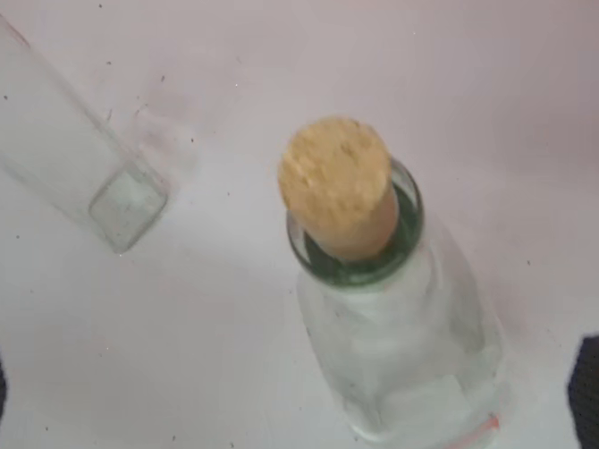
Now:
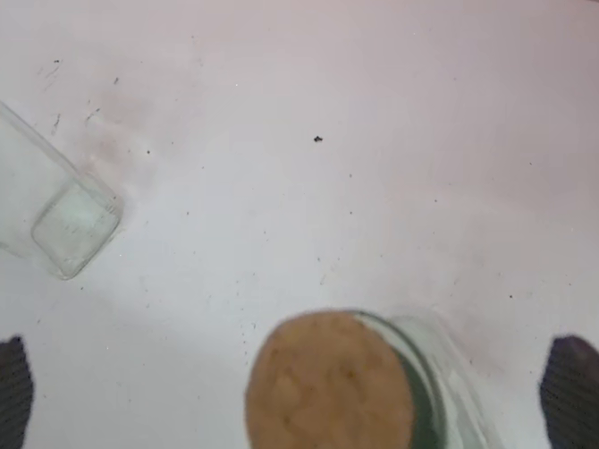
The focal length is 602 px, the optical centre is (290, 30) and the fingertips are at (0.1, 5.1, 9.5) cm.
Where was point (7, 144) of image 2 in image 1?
[73, 125]
